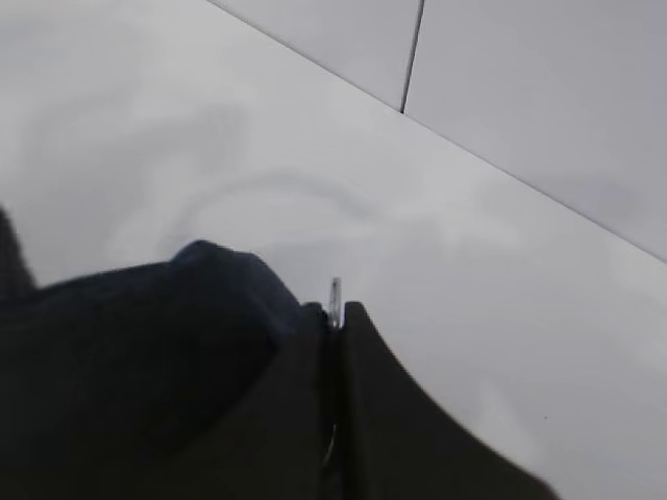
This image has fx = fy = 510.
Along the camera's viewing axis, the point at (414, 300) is 33 centimetres out.
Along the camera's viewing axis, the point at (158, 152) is 40 centimetres out.
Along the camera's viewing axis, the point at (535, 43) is 32 centimetres out.
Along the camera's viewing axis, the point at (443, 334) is 32 centimetres out.
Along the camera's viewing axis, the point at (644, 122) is 31 centimetres out.
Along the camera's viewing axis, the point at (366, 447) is 7 centimetres out.
